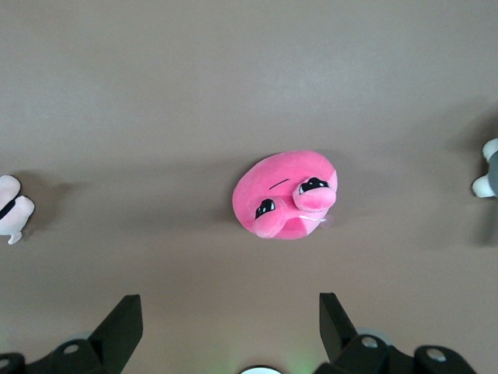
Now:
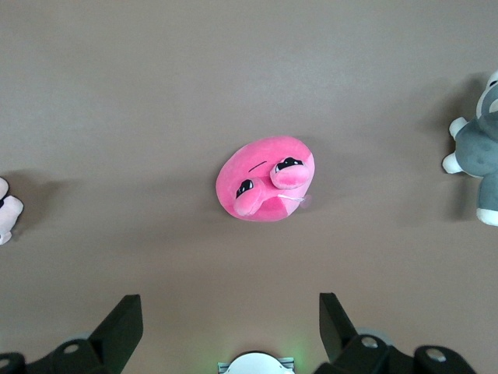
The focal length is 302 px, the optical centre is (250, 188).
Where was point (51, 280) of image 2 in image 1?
[60, 282]
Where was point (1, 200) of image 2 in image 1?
[13, 200]
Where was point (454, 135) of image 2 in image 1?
[488, 157]
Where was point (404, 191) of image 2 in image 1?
[428, 212]
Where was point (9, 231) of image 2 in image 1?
[20, 231]
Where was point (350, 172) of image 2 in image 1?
[373, 190]
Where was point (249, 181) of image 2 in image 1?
[270, 202]
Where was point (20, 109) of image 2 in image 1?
[35, 108]
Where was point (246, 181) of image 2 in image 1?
[267, 201]
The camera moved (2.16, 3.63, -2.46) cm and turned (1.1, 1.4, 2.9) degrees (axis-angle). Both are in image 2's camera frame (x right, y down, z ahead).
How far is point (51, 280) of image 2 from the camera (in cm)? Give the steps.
Match in image 1: (60, 282)
Lens distortion: small
Corrected for the turn = (60, 282) rotated by (-1.1, -1.4, -2.9) degrees = (54, 300)
Parallax in y = 300 - 280 = 20 px
Pixels from centre = 300 - 188 = 112 px
Depth = (focal length · move down - pixels from centre · move ahead) / parallax = (302 · 3.63 - 112 · (-2.46)) / 20 = (1096.26 - (-275.52)) / 20 = 1371.78 / 20 = 68.6 cm
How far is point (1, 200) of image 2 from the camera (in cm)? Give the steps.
Match in image 1: (13, 200)
Lens distortion: small
Corrected for the turn = (13, 200) rotated by (-1.1, -1.4, -2.9) degrees = (2, 219)
Parallax in y = 219 - 200 = 19 px
Pixels from centre = 219 - 188 = 31 px
Depth = (focal length · move down - pixels from centre · move ahead) / parallax = (302 · 3.63 - 31 · (-2.46)) / 19 = (1096.26 - (-76.26)) / 19 = 1172.52 / 19 = 61.7 cm
